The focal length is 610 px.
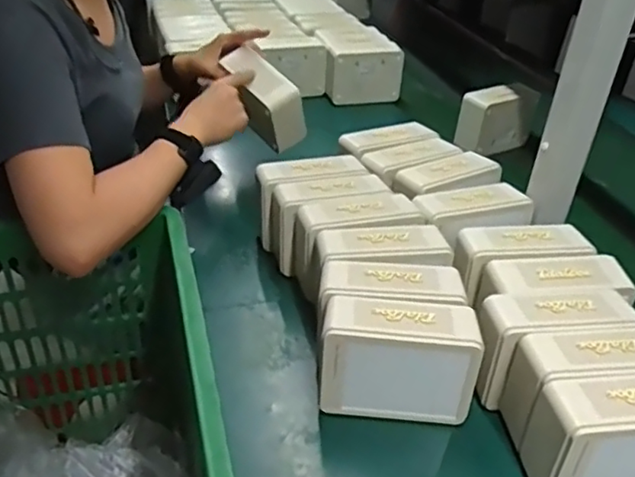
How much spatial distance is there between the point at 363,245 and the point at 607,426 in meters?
0.279

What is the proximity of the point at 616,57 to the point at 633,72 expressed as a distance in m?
0.716

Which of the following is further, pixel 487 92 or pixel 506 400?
pixel 487 92

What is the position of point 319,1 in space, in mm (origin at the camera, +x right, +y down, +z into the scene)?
(6, -539, 1400)

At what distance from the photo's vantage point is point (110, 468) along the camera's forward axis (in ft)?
2.523

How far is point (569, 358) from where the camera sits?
0.497 metres

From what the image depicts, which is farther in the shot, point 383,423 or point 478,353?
point 383,423

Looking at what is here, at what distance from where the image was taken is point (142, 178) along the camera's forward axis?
680 millimetres

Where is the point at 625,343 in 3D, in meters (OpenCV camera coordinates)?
(0.262, 0.089, 0.512)

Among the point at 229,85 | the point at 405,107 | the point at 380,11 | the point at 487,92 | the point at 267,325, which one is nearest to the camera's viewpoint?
the point at 267,325

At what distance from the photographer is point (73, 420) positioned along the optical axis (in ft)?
2.790

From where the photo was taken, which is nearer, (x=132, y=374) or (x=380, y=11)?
(x=132, y=374)

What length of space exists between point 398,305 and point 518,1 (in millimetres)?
1099

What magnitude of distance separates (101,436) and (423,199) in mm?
569

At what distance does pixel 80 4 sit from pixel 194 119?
0.590ft

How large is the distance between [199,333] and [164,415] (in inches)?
14.28

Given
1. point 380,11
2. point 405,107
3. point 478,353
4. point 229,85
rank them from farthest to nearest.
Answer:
point 380,11 → point 405,107 → point 229,85 → point 478,353

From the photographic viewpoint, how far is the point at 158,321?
0.819m

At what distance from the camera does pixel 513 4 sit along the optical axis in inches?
55.08

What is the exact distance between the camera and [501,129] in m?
1.024

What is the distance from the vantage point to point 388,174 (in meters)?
0.759

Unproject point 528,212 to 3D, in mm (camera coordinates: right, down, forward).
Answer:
(246, -30, 707)

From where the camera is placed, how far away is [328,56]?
3.692 ft
